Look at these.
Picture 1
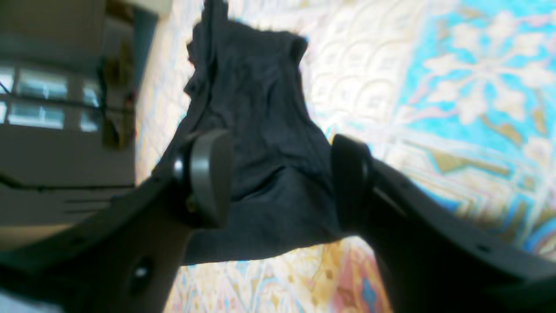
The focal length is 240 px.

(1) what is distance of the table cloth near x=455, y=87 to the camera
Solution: 141 mm
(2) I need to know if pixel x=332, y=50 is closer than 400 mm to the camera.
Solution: yes
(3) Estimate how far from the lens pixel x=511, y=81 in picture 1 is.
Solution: 123 mm
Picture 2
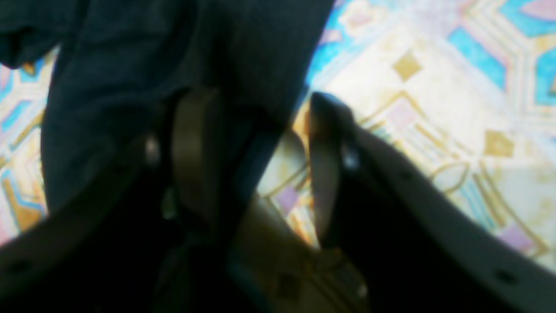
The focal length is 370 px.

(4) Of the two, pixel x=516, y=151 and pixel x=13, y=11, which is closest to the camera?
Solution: pixel x=516, y=151
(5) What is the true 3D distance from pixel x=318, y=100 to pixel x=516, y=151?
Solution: 56 mm
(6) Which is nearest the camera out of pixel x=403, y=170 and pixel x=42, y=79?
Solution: pixel x=403, y=170
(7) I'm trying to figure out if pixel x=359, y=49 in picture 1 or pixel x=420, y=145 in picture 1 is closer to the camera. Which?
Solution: pixel x=420, y=145 in picture 1
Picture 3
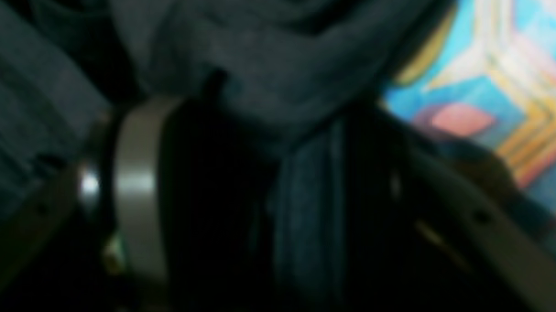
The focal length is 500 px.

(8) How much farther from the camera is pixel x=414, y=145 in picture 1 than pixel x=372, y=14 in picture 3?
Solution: 61 mm
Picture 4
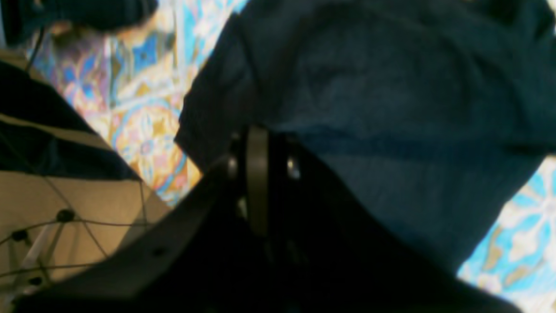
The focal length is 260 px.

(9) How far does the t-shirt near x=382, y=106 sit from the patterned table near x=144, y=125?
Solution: 201 mm
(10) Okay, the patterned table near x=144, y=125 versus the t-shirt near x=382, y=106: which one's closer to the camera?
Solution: the t-shirt
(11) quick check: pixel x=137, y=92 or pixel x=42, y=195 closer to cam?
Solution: pixel x=137, y=92
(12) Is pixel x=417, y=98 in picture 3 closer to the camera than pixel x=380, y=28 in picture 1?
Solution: yes
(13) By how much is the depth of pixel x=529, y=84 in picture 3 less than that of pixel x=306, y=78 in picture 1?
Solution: 146 mm
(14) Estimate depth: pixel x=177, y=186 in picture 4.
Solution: 216 mm
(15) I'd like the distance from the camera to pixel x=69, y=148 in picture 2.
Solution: 131 mm
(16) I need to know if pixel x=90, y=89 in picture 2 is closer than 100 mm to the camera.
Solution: no
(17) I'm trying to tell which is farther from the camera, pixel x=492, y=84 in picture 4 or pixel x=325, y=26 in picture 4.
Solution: pixel x=325, y=26 in picture 4
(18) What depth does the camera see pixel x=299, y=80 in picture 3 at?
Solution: 100 mm
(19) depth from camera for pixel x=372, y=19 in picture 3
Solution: 96 mm
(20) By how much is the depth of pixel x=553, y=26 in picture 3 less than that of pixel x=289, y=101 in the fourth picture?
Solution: 103 mm
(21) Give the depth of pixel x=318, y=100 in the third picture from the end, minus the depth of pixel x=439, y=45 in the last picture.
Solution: -65 mm
